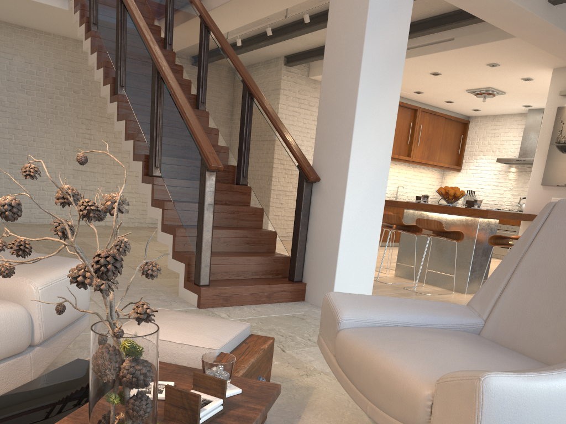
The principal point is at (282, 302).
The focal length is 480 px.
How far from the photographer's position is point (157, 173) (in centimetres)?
424

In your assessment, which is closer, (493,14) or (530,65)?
(493,14)

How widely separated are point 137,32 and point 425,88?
214 inches

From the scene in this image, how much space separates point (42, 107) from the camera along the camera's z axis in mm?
7417

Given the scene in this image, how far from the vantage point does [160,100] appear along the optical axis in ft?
13.4

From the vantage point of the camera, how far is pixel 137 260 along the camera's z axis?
535 centimetres

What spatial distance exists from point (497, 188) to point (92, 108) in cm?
784

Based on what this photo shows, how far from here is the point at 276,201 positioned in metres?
4.33

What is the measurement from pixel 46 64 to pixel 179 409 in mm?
8046

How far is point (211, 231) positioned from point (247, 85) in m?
1.80

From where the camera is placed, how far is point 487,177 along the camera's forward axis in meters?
10.1

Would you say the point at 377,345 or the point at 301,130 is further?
the point at 301,130

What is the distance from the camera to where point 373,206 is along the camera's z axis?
3.90 m

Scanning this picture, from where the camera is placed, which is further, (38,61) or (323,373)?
(38,61)

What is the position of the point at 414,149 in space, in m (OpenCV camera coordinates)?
(2.61, -3.02, 9.54)

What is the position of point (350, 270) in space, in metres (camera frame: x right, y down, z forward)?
(0.55, -0.25, 3.92)

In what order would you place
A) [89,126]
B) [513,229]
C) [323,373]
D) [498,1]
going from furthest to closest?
[513,229] > [89,126] > [498,1] > [323,373]

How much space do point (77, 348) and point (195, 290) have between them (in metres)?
1.19

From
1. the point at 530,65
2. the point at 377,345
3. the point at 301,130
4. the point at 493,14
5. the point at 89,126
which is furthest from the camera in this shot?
the point at 301,130

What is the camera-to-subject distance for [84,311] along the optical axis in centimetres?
87

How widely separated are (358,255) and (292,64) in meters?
5.22

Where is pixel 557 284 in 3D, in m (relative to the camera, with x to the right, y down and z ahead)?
(1.02, -0.06, 1.79)

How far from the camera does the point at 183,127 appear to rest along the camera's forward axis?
12.3 ft
